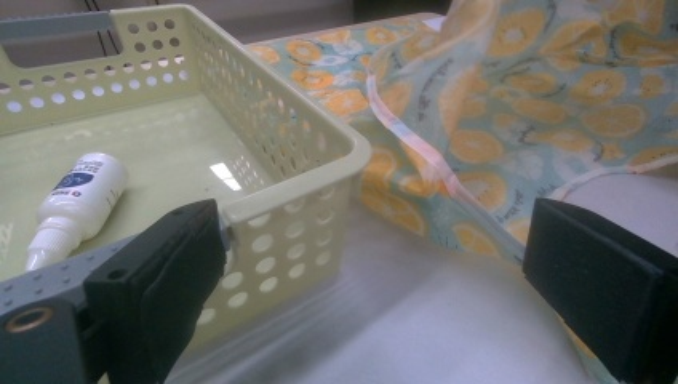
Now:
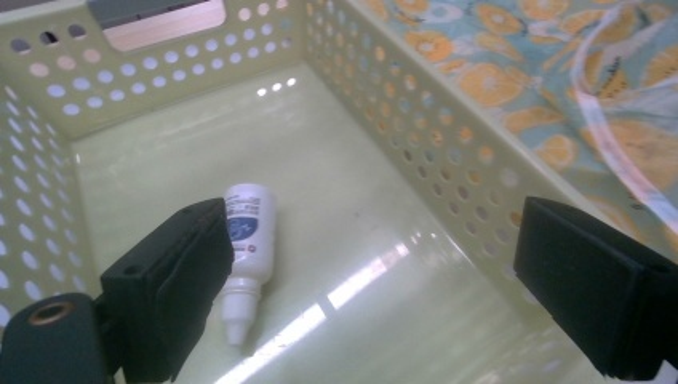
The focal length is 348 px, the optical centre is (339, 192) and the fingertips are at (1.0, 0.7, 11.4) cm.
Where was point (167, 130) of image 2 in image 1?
[62, 137]
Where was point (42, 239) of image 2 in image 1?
out of view
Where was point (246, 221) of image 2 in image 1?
[80, 176]
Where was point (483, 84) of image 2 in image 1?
[344, 103]
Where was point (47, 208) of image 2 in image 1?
out of view
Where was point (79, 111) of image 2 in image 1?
out of view
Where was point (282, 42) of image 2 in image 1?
[179, 74]
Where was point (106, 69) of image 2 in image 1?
[4, 82]
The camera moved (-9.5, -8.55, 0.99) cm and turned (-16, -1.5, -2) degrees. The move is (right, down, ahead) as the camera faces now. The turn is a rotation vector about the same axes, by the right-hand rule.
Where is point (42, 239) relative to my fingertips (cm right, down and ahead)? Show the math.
In image 1: out of view, so can't triangulate
Depth by eye ≈ 16.3 cm
Right of the camera ≈ -14.1 cm
Down from the camera ≈ 2.2 cm
From the fingertips = (right, down, depth) - fingertips = (-14.1, 2.2, 16.3) - (1.0, 0.7, 11.4) = (-15.1, 1.5, 4.9) cm
Between the fingers? no
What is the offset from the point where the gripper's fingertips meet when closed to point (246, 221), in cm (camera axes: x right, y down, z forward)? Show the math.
In image 1: (80, 176)
Lens distortion: small
Corrected for the turn = (80, 176) rotated by (16, 1.5, 2) degrees = (82, 66)
Parallax in x = 82 - 246 = -164 px
Pixels from centre = 82 - 339 = -257 px
Depth = (focal length × move right - pixels from centre × move ahead) / parallax = (348 × (-9.5) - (-257) × 0.99) / (-164) = (-3306 - (-254.43)) / (-164) = -3051.57 / (-164) = 18.6 cm
Right of the camera = (x - centre x) × depth / focal length = (246 - 339) × 18.6 / 348 = -5.0 cm
Down from the camera = (y - centre y) × depth / focal length = (221 - 192) × 18.6 / 348 = 1.6 cm
From the fingertips = (right, down, depth) - fingertips = (-5.0, 1.6, 18.6) - (1.0, 0.7, 11.4) = (-6.0, 0.9, 7.2) cm
Between the fingers? no
